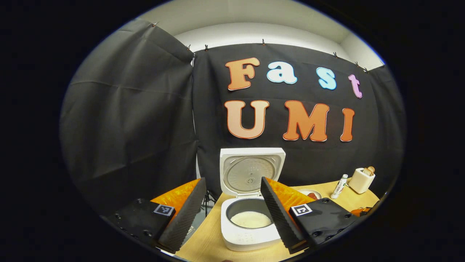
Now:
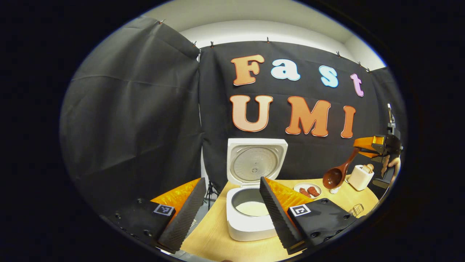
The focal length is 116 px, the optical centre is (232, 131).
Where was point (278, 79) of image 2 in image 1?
[274, 82]
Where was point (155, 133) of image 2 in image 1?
[146, 141]
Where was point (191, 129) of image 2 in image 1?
[185, 136]
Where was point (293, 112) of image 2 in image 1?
[290, 117]
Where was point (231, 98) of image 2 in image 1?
[226, 104]
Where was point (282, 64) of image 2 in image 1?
[278, 66]
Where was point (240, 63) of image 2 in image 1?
[234, 67]
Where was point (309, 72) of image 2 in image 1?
[306, 74]
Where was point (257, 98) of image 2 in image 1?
[252, 103]
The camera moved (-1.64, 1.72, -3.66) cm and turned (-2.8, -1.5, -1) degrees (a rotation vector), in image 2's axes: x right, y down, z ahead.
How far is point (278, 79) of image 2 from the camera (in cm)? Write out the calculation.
Match in image 1: (274, 82)
Lens distortion: too large to triangulate
Estimated depth ≈ 76.8 cm
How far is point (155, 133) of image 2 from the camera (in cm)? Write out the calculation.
Match in image 1: (146, 141)
Lens distortion: too large to triangulate
Estimated depth ≈ 53.4 cm
